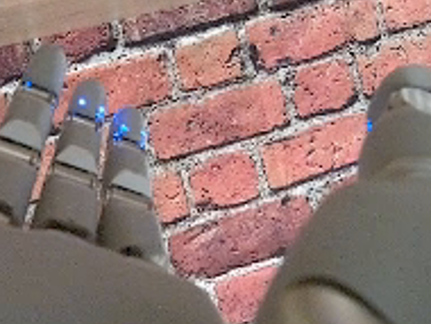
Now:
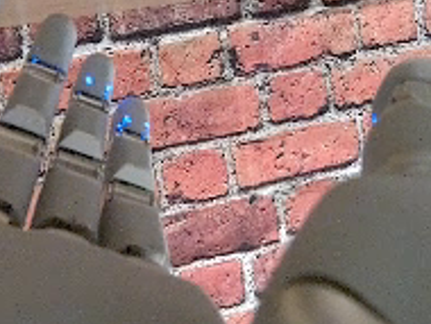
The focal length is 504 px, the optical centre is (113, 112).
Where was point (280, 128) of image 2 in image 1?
[308, 123]
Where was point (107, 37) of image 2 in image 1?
[121, 44]
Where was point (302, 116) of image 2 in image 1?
[330, 109]
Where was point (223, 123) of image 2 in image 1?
[248, 123]
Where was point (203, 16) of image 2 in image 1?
[218, 14]
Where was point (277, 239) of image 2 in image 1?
hidden
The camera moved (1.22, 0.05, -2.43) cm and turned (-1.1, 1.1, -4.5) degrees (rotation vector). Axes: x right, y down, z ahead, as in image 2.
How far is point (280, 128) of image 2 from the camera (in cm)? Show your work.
Same point in image 1: (308, 123)
Lens distortion: small
With the camera's turn undone = (308, 123) rotated by (1.1, -1.1, 4.5) degrees = (296, 128)
Disparity in x = 296 − 280 = 16 px
Pixels from centre = 296 − 113 = 183 px
Depth = (focal length × move right − pixels from centre × move ahead) ÷ disparity = (504 × 1.22 − 183 × (-2.43)) ÷ 16 = (614.88 − (-444.69)) ÷ 16 = 1059.57 ÷ 16 = 66.2 cm
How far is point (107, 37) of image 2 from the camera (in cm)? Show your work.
Same point in image 1: (121, 44)
Lens distortion: small, but non-square pixels can throw off triangulation
Depth by eye ≈ 64.1 cm
